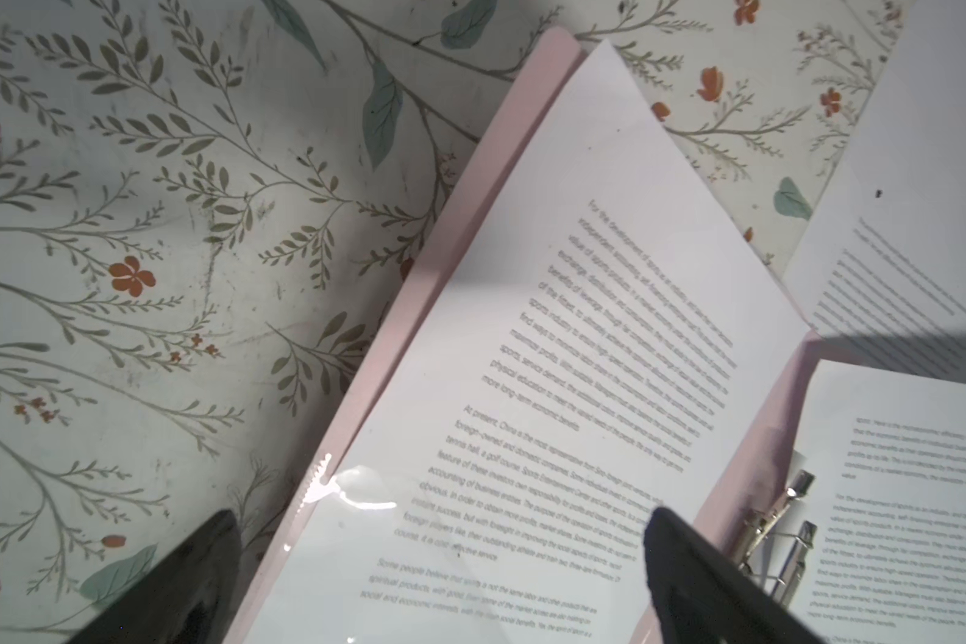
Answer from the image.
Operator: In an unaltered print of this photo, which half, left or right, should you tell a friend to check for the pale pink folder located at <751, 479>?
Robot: right
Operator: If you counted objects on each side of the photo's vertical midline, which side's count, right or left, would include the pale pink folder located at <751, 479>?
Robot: right
